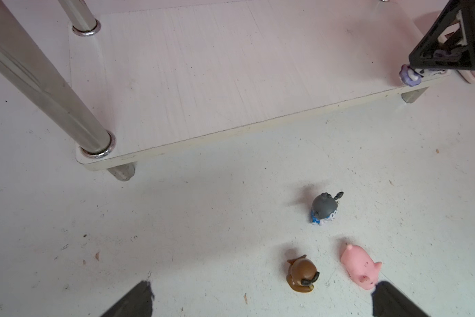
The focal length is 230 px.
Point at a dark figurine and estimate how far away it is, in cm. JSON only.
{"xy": [325, 204], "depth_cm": 26.0}
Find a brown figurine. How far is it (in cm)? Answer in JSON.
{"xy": [303, 276], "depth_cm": 22.8}
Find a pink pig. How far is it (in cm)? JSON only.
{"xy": [360, 266], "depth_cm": 25.5}
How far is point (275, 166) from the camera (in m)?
0.32
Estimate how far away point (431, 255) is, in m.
0.30
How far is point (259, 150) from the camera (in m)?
0.32
